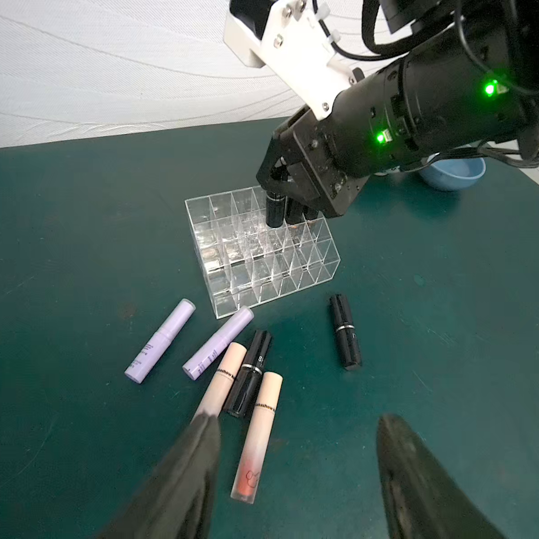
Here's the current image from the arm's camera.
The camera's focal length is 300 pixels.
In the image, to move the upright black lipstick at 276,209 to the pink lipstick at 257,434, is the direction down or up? down
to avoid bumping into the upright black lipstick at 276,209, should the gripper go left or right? right
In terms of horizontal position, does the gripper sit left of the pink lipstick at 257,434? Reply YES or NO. NO
